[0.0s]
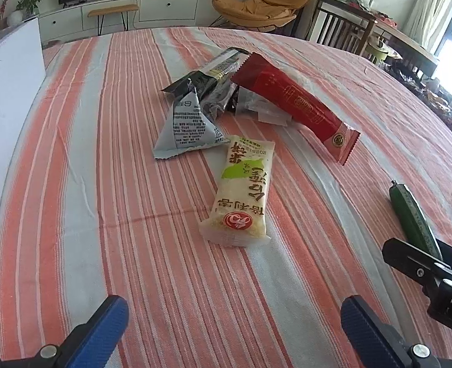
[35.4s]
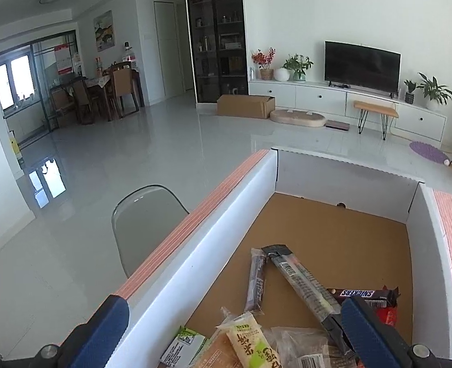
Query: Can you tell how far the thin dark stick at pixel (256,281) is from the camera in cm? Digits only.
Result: 29.5
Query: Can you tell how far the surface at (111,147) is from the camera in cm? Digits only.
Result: 250.6
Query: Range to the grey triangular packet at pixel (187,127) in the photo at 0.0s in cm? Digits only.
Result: 18.4
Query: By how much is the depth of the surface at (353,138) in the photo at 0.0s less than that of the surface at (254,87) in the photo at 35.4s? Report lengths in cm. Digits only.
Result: 270.1
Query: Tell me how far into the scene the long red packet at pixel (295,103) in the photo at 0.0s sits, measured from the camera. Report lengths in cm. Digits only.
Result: 21.4
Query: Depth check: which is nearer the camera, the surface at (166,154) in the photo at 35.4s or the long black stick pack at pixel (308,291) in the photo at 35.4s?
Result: long black stick pack at pixel (308,291) in the photo at 35.4s
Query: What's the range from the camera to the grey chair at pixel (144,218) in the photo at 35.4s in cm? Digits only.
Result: 70.9
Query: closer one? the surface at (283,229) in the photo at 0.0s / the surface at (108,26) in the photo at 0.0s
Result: surface at (283,229) in the photo at 0.0s
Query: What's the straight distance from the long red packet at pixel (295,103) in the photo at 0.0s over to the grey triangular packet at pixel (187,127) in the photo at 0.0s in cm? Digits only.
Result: 10.0
